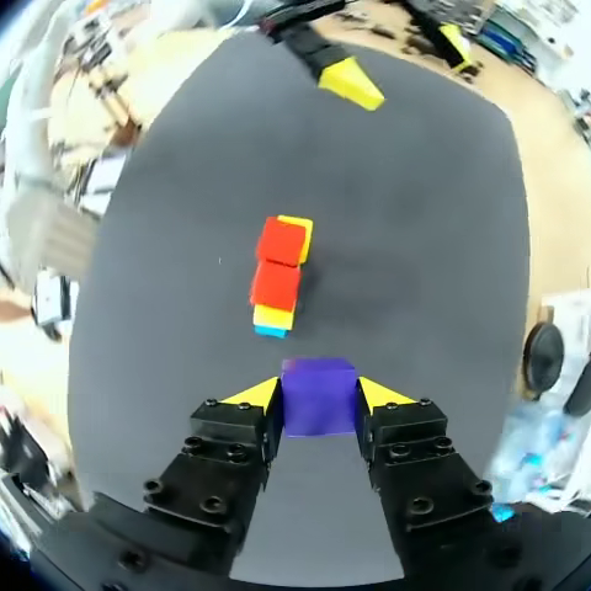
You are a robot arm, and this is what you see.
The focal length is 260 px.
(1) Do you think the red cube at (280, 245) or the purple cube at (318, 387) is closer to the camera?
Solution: The purple cube
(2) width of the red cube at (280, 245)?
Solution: 3.0 cm
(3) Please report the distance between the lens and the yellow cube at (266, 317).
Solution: 19.7 cm
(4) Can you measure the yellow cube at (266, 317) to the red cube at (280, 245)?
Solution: 5.8 cm
